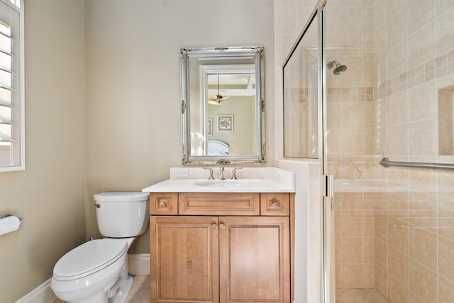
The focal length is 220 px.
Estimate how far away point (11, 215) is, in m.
1.35
